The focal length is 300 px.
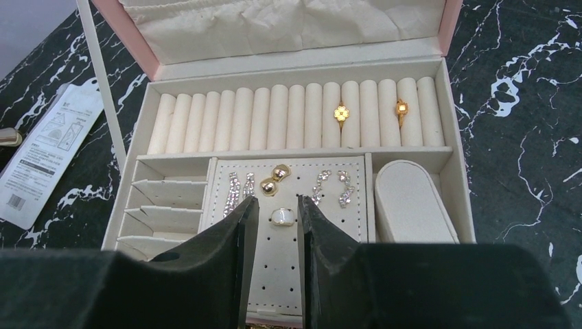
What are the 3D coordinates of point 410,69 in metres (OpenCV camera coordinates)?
(0.083, -0.068, 0.207)

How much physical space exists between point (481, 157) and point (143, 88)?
366mm

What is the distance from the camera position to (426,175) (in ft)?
0.556

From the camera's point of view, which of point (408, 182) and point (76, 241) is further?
point (76, 241)

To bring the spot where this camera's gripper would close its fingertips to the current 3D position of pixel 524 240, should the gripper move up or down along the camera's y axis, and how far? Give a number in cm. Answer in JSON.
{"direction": "down", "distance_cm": 3.8}

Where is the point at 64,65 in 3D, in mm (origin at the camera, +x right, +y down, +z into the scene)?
(-311, -140, 403)

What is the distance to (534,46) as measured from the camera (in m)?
0.279

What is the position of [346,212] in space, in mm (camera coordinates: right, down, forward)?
(33, 27, 180)

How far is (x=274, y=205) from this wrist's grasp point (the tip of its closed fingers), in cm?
4.1

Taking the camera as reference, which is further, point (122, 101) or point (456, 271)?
point (122, 101)

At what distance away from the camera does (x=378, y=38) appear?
211 millimetres

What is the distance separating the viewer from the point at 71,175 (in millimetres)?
330

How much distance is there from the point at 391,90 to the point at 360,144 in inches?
1.83

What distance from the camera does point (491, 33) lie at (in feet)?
0.961

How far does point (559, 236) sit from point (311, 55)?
0.229m

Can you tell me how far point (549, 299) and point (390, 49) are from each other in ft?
0.691

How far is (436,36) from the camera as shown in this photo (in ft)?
0.680

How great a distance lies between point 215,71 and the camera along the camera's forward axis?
23.8cm

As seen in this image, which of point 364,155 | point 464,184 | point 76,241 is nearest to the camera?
point 464,184

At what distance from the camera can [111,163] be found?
32.4 cm

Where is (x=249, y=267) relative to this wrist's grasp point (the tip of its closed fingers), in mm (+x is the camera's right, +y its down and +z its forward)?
(-9, 22, -32)

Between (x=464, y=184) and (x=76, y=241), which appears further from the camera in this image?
(x=76, y=241)

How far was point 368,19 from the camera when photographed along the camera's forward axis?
20.0 cm

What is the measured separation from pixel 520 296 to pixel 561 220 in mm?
264

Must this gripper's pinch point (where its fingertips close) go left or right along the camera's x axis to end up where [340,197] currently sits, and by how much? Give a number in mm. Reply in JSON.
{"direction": "right", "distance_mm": 38}

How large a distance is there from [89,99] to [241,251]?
14.35 inches

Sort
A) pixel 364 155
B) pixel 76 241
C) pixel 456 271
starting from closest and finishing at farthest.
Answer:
pixel 456 271, pixel 364 155, pixel 76 241
